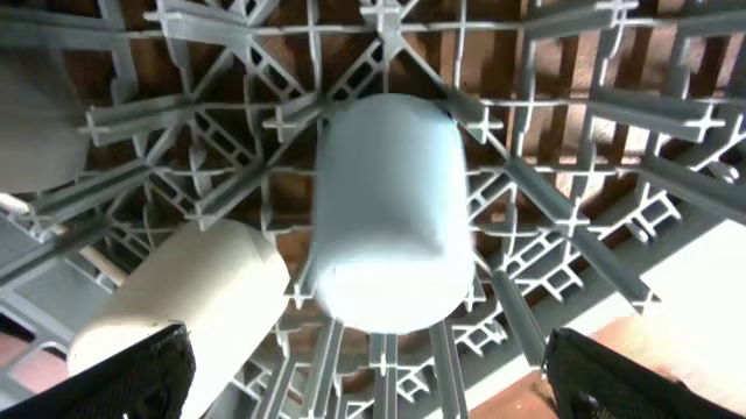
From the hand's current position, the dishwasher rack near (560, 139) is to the right.
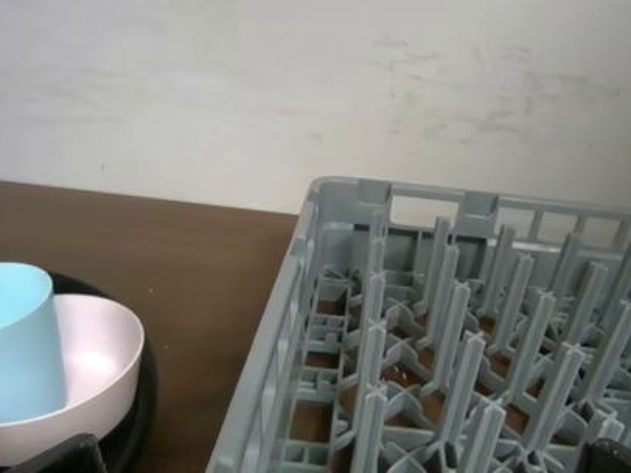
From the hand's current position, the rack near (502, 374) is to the right.
